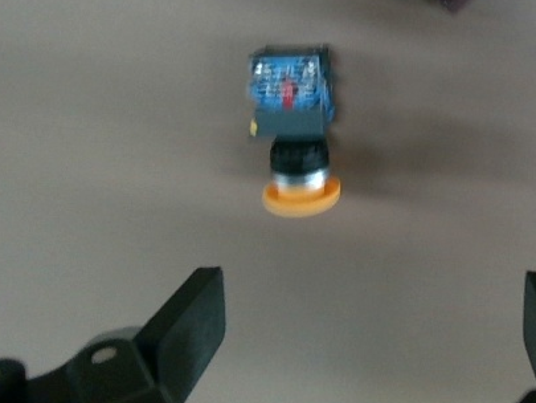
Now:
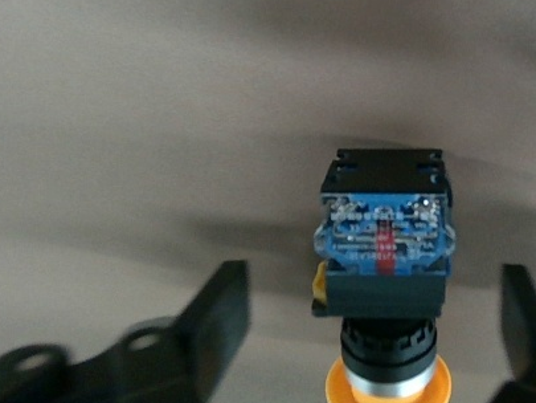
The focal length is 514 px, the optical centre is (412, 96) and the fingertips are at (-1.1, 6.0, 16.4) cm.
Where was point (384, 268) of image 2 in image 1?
[287, 106]
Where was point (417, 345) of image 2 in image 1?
[313, 154]
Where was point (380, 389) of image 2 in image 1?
[293, 179]
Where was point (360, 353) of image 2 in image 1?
[278, 159]
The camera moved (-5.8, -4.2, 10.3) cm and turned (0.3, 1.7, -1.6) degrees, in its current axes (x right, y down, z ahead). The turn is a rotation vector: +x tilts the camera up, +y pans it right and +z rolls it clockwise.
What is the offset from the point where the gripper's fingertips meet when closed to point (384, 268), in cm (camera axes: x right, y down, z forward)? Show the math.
Match in image 1: (287, 106)
Lens distortion: small
Without the rotation = (287, 106) rotated by (-0.3, -1.7, 1.6) degrees = (270, 105)
Disparity in y = 105 - 268 = -163 px
Pixels from centre = 105 - 96 = 9 px
Depth = (focal length × move down - pixels from centre × move ahead) / disparity = (514 × (-4.2) - 9 × 10.3) / (-163) = (-2158.8 - 92.7) / (-163) = -2251.5 / (-163) = 13.8 cm
Right of the camera = (x - centre x) × depth / focal length = (384 - 412) × 13.8 / 514 = -0.8 cm
Down from the camera = (y - centre y) × depth / focal length = (268 - 96) × 13.8 / 514 = 4.6 cm
Offset = (right, down, depth) - fingertips = (-0.8, 4.6, 13.8) - (-1.1, 6.0, 16.4) = (0.3, -1.4, -2.6) cm
If I closed now, would that point be between the fingertips? maybe
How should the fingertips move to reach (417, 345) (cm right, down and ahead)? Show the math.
Match in image 1: (313, 154)
Lens distortion: small
Without the rotation = (313, 154) rotated by (-0.3, -1.7, 1.6) degrees = (295, 154)
Disparity in y = 154 - 345 = -191 px
Pixels from centre = 154 - 96 = 58 px
Depth = (focal length × move down - pixels from centre × move ahead) / disparity = (514 × (-4.2) - 58 × 10.3) / (-191) = (-2158.8 - 597.4) / (-191) = -2756.2 / (-191) = 14.4 cm
Right of the camera = (x - centre x) × depth / focal length = (417 - 412) × 14.4 / 514 = 0.1 cm
Down from the camera = (y - centre y) × depth / focal length = (345 - 96) × 14.4 / 514 = 7.0 cm
Offset = (right, down, depth) - fingertips = (0.1, 7.0, 14.4) - (-1.1, 6.0, 16.4) = (1.2, 1.0, -2.0) cm
If I closed now, would that point be between the fingertips? yes
